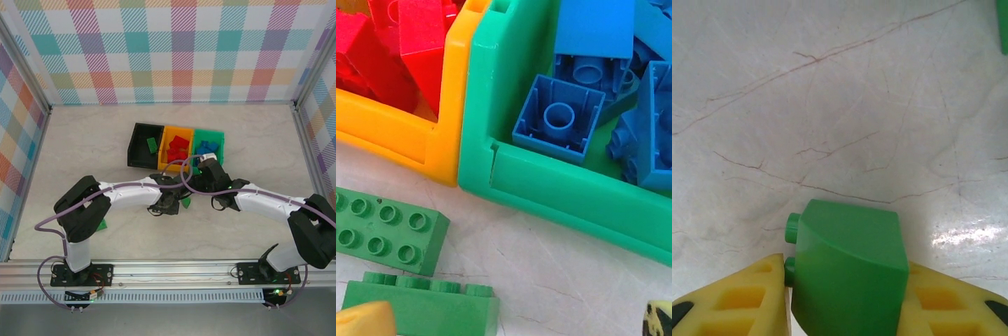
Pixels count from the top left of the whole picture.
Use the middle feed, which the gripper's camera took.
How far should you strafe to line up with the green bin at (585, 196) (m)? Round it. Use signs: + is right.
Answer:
0.03
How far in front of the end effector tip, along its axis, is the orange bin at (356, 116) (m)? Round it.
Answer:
0.09
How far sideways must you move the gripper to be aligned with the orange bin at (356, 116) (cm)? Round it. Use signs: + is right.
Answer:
-8
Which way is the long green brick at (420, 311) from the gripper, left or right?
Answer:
left
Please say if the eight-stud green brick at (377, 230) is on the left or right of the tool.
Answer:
left
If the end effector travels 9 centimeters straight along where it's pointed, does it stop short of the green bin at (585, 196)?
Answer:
No.
